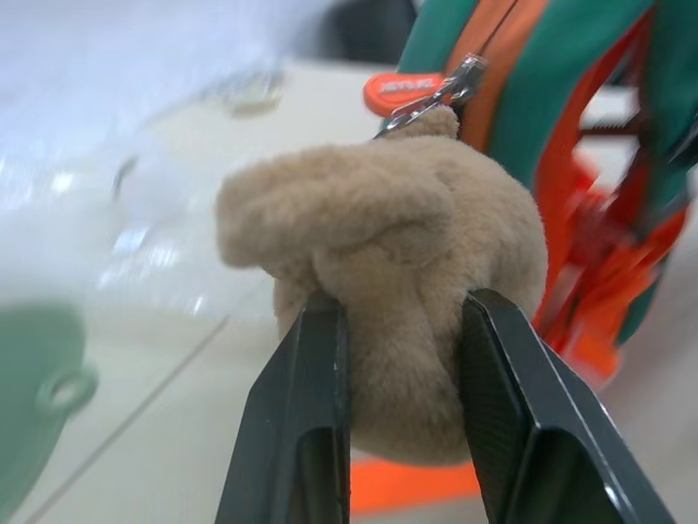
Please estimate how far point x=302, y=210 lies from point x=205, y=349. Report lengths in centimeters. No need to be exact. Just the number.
30
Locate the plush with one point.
x=382, y=295
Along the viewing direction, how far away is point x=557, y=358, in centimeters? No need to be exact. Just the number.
7
